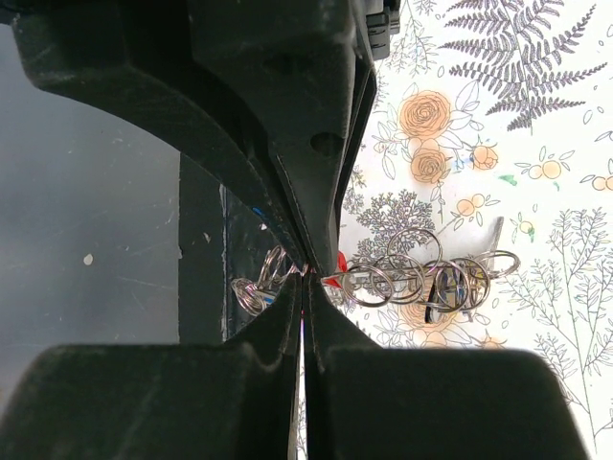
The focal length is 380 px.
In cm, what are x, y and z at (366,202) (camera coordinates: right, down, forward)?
(4.8, -2.6, 30.6)

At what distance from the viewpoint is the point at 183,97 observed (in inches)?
2.78

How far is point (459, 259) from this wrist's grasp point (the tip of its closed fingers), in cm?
16.6

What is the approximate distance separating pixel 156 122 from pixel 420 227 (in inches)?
9.42

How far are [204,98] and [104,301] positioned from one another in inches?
15.79

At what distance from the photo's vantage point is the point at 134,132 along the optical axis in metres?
0.41

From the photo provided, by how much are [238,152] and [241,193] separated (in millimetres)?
20

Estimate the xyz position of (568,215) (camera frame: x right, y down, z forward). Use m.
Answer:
(0.177, -0.013, 0.251)

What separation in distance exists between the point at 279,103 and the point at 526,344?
0.849ft

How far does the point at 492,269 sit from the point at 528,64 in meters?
0.15

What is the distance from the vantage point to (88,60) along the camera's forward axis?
0.192ft

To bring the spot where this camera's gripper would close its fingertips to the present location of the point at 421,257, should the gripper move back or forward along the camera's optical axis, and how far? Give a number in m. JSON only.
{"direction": "forward", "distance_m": 0.136}

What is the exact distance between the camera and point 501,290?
0.862 feet

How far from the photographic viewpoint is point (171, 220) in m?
0.38

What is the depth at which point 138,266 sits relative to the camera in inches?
15.54

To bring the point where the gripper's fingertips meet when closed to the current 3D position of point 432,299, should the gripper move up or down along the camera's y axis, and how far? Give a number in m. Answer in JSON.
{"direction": "down", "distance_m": 0.029}

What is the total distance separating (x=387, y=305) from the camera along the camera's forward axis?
29.2cm

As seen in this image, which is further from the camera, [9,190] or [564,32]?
[9,190]

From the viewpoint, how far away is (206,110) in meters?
0.08

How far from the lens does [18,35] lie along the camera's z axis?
59mm

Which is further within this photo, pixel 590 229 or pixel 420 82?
pixel 420 82

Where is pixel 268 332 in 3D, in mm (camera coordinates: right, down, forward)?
(-9, 22, 87)

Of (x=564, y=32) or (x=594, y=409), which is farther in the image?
(x=564, y=32)

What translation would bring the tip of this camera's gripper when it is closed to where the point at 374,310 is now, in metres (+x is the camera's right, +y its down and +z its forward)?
(0.054, 0.040, 0.147)

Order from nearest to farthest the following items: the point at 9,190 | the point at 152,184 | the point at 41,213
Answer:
1. the point at 152,184
2. the point at 41,213
3. the point at 9,190

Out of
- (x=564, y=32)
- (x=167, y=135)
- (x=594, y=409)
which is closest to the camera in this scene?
(x=167, y=135)

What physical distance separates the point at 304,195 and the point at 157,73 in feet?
0.18
